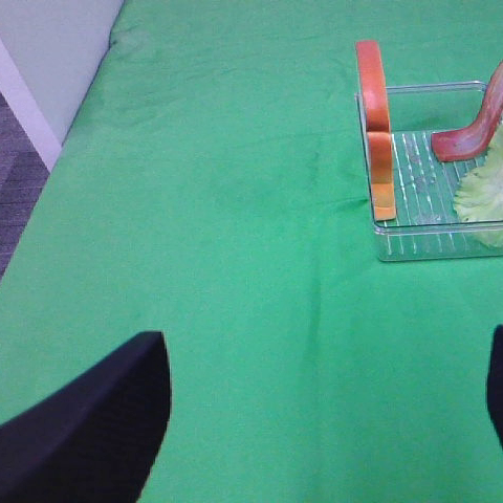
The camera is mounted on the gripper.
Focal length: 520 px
Prompt: Do you need to move left to be aligned with the bacon strip @ <462, 144>?
Response: nope

Prompt: If the hand keeps moving straight where it points, how far until the fingertips are level with the bacon strip @ <462, 144>? Answer in a sentence.
Response: The forward distance from the fingertips along the gripper's pointing direction to the bacon strip @ <462, 144> is 42.4 cm.

